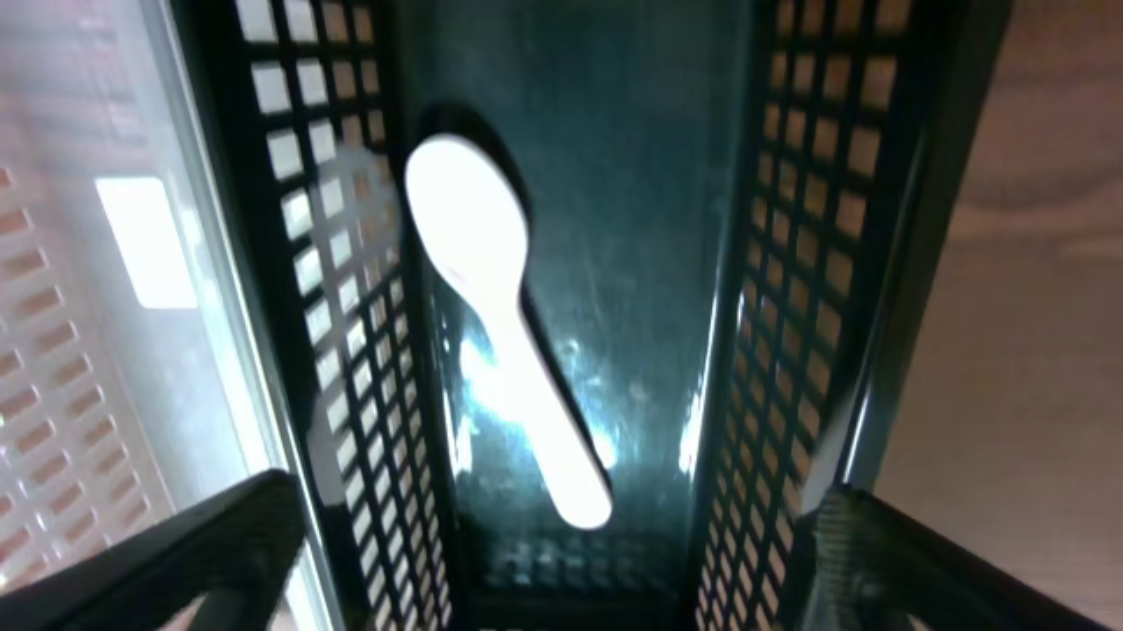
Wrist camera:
Q: What would you say the width of the white handle seen at <558, 446> is?
A: ~1.9 centimeters
Q: The white spoon seen at <465, 207> — depth?
A: ~17.7 centimeters
Q: Can you tell how far the white handle seen at <558, 446> is from the camera?
A: ~21.5 centimeters
